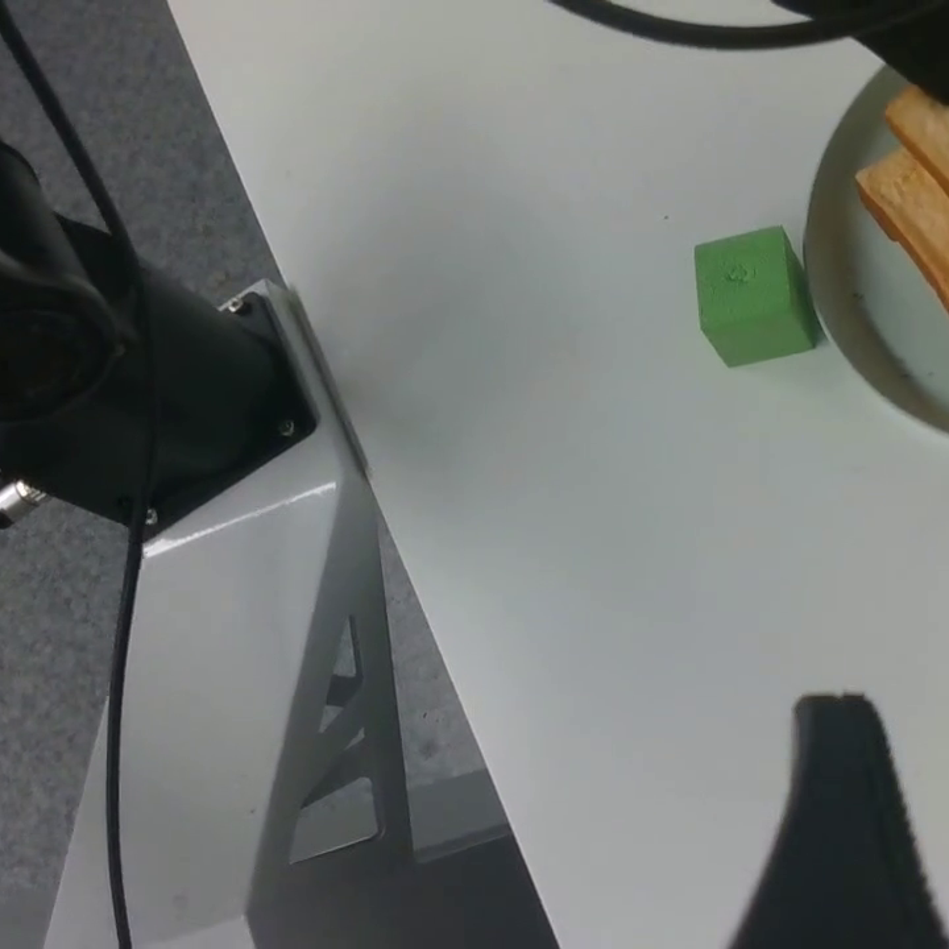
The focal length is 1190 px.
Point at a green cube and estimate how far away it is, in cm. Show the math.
Pixel: (754, 298)
Opposite edges: (737, 236), (767, 359)
Size in pixels = sqrt((767 - 737)^2 + (359 - 236)^2) = 127 px
Real size ≈ 4.6 cm
Distance from the camera = focal length * real size / size in pixels = 1190 * 4.6 / 127 = 43.1 cm
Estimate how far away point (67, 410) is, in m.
0.434
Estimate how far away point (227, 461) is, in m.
0.509
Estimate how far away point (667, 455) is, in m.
0.456
